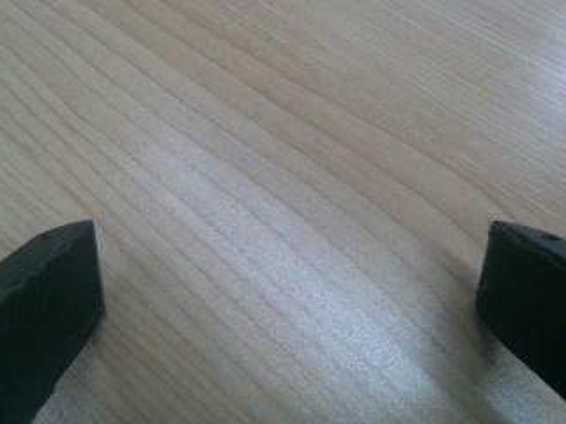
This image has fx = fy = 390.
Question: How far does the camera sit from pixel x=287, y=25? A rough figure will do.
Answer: 14 cm

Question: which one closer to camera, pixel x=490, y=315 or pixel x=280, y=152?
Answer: pixel x=490, y=315

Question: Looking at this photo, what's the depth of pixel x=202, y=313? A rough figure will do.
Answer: 10 cm

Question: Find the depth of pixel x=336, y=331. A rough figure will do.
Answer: 10 cm

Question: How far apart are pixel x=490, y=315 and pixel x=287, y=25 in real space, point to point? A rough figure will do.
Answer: 12 cm

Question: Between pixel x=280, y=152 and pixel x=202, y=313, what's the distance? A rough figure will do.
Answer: 5 cm

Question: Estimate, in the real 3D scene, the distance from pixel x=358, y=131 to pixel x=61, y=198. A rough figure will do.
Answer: 9 cm

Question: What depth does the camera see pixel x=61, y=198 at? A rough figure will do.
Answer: 11 cm

